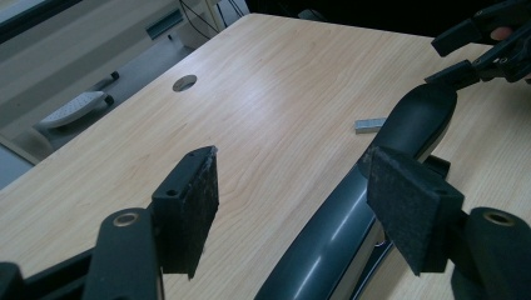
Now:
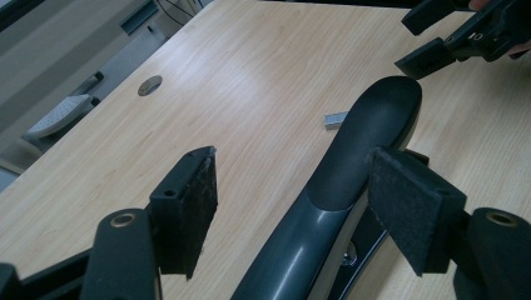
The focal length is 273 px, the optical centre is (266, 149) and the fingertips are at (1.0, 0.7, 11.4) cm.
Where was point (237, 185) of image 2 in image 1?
[270, 175]
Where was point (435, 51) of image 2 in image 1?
[462, 71]
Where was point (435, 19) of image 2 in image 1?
[461, 44]
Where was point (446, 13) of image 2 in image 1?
[470, 39]
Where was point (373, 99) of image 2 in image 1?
[416, 99]
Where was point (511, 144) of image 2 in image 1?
[524, 156]
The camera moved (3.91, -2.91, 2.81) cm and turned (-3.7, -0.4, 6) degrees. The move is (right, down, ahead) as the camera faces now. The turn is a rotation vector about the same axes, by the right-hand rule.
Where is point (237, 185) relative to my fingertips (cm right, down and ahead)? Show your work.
In image 1: (270, 175)
Lens distortion: small
Corrected for the turn = (270, 175) rotated by (3.7, 0.4, -6) degrees = (274, 157)
Parallax in x = 274 - 237 = 37 px
Pixels from centre = 274 - 266 = 8 px
Depth = (focal length * move right - pixels from centre * move ahead) / parallax = (273 * 3.91 - 8 * 2.81) / 37 = (1067.43 - 22.48) / 37 = 1044.95 / 37 = 28.2 cm
Right of the camera = (x - centre x) * depth / focal length = (237 - 266) * 28.2 / 273 = -3.0 cm
Down from the camera = (y - centre y) * depth / focal length = (185 - 149) * 28.2 / 273 = 3.7 cm
Offset = (right, down, depth) - fingertips = (-3.0, 3.7, 28.2) - (1.0, 0.7, 11.4) = (-4.0, 3.0, 16.8) cm
Between the fingers? no
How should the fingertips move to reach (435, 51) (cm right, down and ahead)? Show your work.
In image 1: (462, 71)
Lens distortion: small
Corrected for the turn = (462, 71) rotated by (3.7, 0.4, -6) degrees = (459, 30)
Parallax in x = 459 - 435 = 24 px
Pixels from centre = 459 - 266 = 193 px
Depth = (focal length * move right - pixels from centre * move ahead) / parallax = (273 * 3.91 - 193 * 2.81) / 24 = (1067.43 - 542.33) / 24 = 525.1 / 24 = 21.9 cm
Right of the camera: about 13.7 cm
Down from the camera: about -8.0 cm
Offset = (right, down, depth) - fingertips = (13.7, -8.0, 21.9) - (1.0, 0.7, 11.4) = (12.7, -8.7, 10.5) cm
Between the fingers? no
